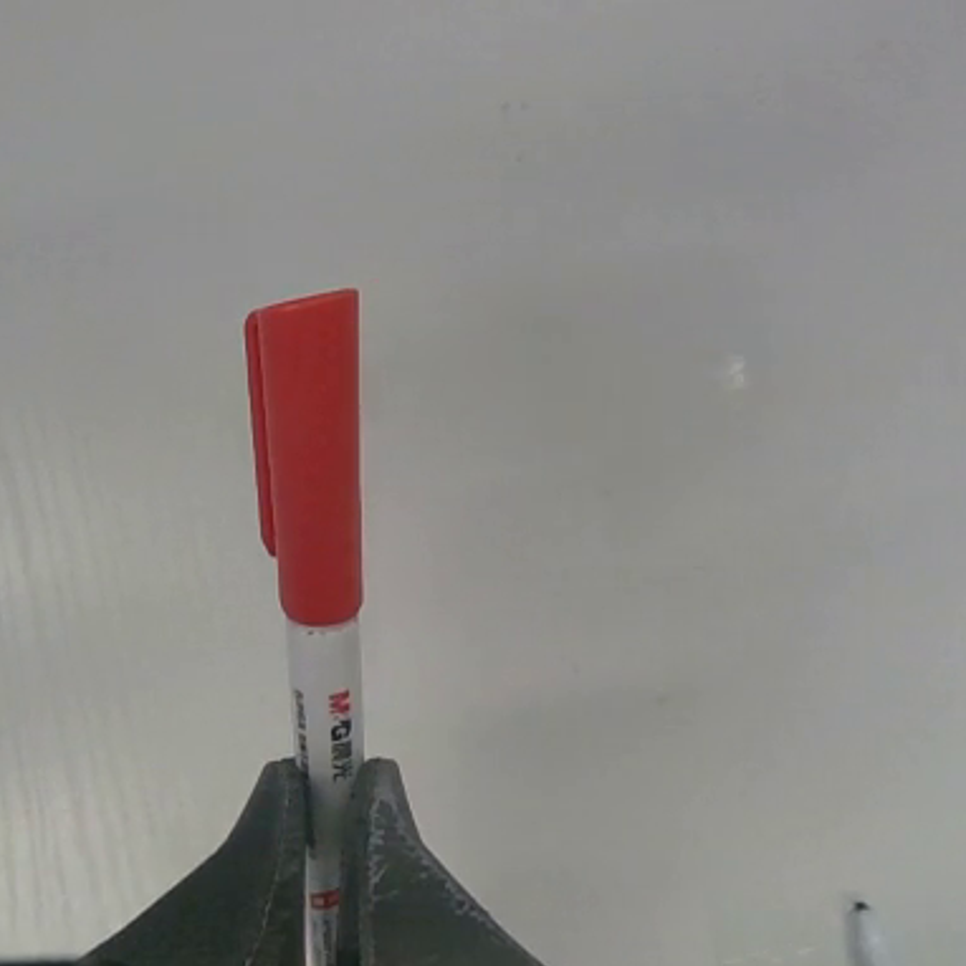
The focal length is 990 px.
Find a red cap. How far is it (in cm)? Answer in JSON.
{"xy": [297, 340], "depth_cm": 11.3}
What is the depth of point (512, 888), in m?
0.246
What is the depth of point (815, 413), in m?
0.268
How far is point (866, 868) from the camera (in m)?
0.251
